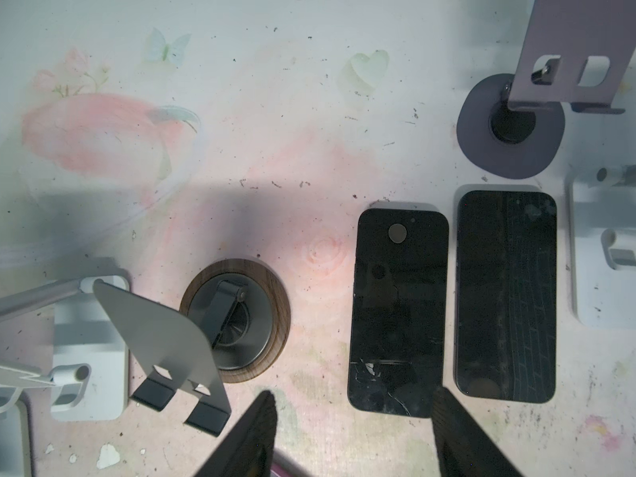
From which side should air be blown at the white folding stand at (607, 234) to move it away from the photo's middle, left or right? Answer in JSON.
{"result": "left"}
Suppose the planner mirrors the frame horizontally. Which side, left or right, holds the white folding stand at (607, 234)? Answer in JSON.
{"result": "left"}
